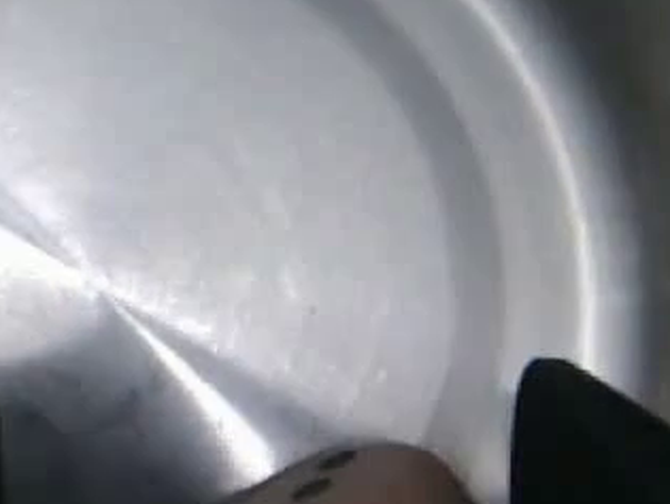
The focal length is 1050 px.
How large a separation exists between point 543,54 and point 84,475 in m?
0.089

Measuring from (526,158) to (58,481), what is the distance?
0.266 feet

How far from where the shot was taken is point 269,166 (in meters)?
0.154

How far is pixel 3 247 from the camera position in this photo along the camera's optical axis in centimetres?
14.5

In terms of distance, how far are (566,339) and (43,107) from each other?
3.23 inches

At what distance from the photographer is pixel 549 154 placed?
15.7cm

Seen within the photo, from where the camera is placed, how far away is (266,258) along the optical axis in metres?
0.152

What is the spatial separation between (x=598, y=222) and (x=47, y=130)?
3.16 inches

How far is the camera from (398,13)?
159 mm

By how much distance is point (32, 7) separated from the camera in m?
0.151

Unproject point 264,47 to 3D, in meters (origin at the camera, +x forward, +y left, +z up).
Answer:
(0.157, 0.010, 0.031)

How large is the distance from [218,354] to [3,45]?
0.055 meters

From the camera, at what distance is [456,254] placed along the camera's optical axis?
0.512ft

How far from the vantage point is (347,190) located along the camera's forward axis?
0.156 m

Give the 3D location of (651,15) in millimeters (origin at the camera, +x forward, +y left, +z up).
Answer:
(136, -39, 30)

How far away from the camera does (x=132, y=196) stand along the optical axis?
0.150m

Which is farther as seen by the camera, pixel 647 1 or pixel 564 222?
pixel 564 222

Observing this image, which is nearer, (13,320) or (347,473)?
(347,473)

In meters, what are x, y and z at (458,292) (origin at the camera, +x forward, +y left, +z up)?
(0.155, -0.018, -0.006)
